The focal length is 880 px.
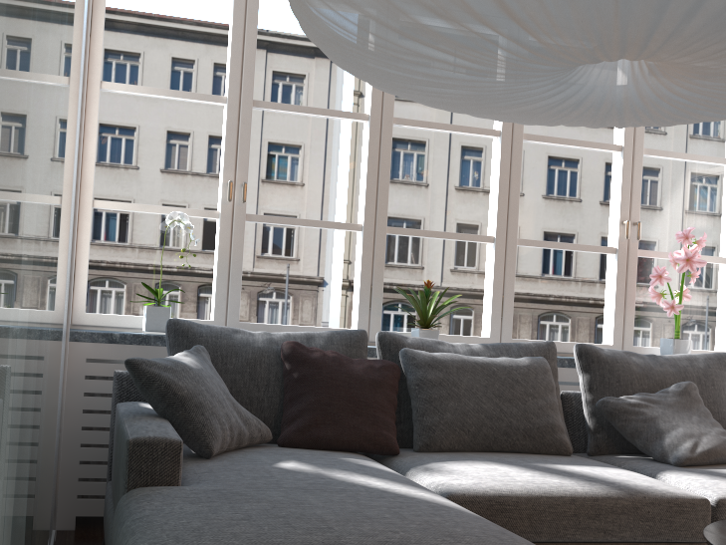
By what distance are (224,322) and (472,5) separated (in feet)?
8.67

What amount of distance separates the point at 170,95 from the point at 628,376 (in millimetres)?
2379

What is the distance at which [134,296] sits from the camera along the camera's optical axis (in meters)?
58.7

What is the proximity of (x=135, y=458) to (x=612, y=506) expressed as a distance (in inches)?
59.6

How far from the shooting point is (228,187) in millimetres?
3990

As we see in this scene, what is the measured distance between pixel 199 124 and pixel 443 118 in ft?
54.0

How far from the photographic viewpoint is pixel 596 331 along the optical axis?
51.7 metres

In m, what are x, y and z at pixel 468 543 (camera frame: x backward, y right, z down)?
(-1.93, 0.23, 0.59)

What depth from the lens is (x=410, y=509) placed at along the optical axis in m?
2.23

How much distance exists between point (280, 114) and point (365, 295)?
55.8 meters

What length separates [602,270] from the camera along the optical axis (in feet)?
171

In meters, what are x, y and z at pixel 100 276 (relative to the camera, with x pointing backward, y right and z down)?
(-58.76, -17.81, 0.26)

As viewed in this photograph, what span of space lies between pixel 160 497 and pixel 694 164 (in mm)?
53377

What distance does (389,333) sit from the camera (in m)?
3.67

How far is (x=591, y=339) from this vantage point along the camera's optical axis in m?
51.7

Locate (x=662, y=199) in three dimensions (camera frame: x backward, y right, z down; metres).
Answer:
(-51.69, 17.08, -4.12)

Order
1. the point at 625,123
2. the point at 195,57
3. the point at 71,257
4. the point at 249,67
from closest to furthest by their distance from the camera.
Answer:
the point at 625,123 → the point at 71,257 → the point at 249,67 → the point at 195,57

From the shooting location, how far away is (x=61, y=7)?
149 centimetres

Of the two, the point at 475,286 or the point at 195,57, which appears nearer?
the point at 475,286

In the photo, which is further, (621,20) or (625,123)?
(625,123)

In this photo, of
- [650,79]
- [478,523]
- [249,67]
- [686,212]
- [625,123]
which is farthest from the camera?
[686,212]

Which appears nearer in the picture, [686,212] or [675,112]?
[675,112]

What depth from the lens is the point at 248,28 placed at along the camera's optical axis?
4.10 m
